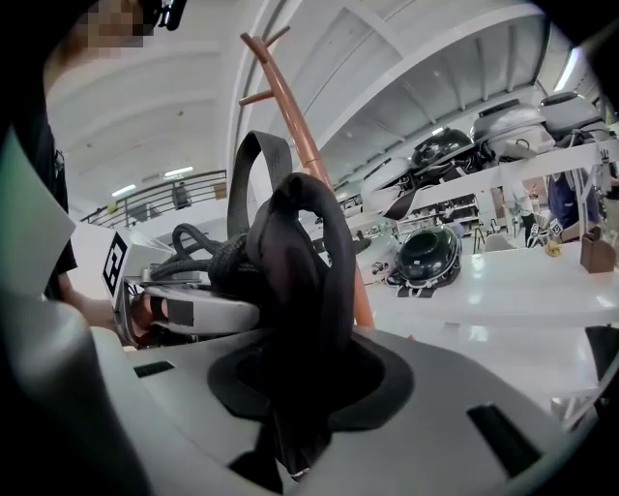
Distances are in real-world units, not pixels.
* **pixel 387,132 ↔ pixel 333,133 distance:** 0.394 m
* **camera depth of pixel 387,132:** 0.676 m
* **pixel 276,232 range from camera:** 0.088 m
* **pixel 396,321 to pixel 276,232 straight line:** 0.630 m
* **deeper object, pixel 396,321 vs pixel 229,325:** Pixel 396,321
